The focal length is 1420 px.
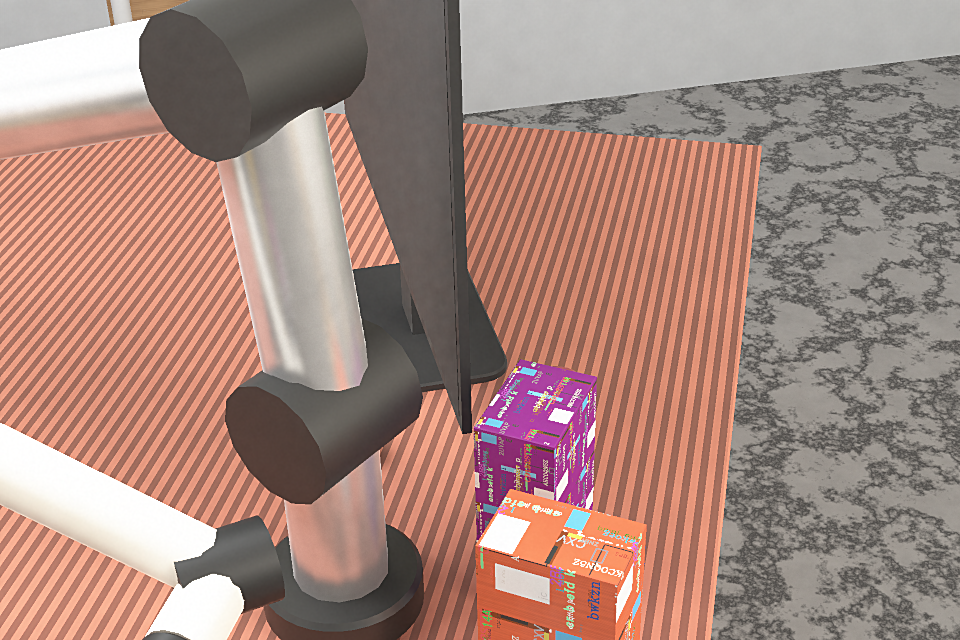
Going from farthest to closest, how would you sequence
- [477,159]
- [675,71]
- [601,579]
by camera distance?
[675,71] → [477,159] → [601,579]

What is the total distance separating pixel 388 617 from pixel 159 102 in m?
0.41

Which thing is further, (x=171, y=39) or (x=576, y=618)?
(x=576, y=618)

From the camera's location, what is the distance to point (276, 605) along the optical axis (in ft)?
3.44

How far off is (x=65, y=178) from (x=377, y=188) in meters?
0.48

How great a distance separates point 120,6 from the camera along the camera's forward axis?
215.4cm

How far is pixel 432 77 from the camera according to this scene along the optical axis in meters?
1.00

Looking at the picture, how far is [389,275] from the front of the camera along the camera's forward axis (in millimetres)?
1471

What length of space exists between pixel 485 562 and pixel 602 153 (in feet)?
2.89

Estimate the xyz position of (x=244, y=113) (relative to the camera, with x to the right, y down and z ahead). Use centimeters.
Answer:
(-13.5, -11.9, 81.4)

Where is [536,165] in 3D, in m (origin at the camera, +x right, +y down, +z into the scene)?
(0.067, -0.184, 1.688)

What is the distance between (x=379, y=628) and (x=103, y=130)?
1.340 feet

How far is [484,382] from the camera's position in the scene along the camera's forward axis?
1329 mm

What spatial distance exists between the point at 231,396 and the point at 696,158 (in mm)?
881

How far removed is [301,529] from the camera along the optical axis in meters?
1.02

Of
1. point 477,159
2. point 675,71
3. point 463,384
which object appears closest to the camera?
point 463,384

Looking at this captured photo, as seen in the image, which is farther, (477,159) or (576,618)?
(477,159)

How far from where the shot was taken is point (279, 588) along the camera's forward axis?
35.62 inches

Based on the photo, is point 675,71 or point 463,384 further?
point 675,71

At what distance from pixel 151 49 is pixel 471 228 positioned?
0.75 m

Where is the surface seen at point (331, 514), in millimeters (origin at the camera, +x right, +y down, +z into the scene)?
(-105, 137, 1000)

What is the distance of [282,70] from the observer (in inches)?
32.36

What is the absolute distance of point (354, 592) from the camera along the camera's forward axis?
1.05 metres
